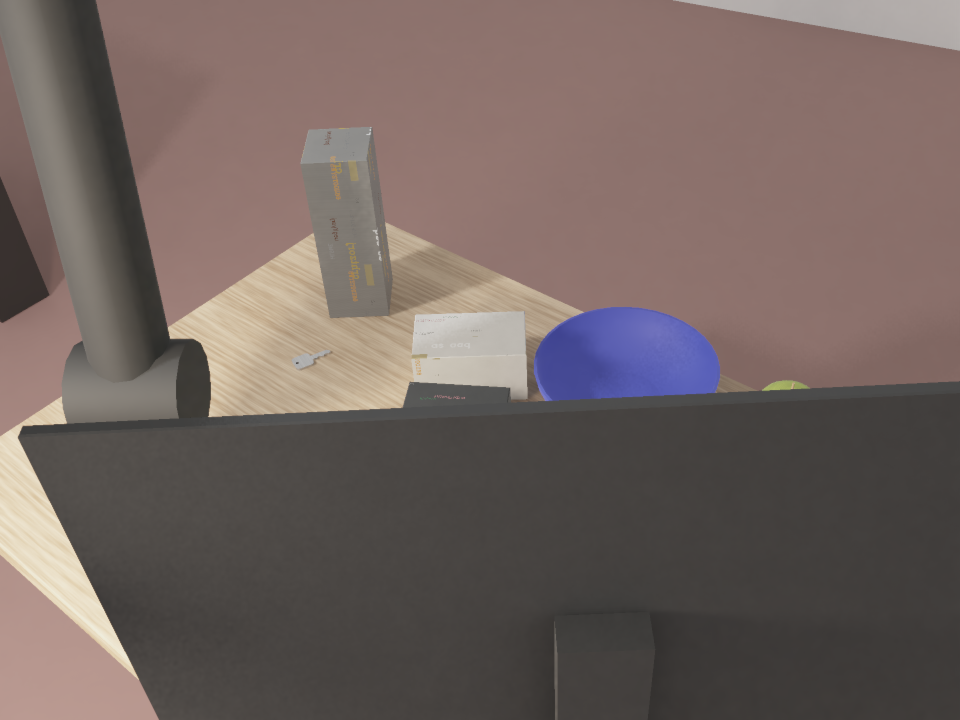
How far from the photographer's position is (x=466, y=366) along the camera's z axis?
110.7 centimetres

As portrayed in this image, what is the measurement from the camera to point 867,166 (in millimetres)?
2624

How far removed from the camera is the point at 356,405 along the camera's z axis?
1146 mm

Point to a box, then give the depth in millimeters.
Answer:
(348, 220), 1167 millimeters

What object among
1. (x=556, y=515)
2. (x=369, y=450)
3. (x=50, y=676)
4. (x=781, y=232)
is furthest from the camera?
(x=781, y=232)

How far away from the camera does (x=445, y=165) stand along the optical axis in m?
2.732

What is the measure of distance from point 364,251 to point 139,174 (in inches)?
70.99

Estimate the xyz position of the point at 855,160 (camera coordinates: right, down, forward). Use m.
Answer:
(0.959, -0.509, 2.648)

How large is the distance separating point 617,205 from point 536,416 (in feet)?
6.952

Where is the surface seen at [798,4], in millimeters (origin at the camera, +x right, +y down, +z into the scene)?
(992, -1107, 3230)

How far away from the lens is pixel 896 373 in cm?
205.8

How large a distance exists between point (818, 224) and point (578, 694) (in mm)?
2046

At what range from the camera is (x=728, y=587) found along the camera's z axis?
0.589 m

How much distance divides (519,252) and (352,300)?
48.08 inches

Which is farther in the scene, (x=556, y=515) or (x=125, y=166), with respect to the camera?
(x=125, y=166)

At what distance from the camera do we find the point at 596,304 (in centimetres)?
226.8

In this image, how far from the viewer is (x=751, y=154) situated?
106.10 inches

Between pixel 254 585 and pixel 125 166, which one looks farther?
pixel 125 166
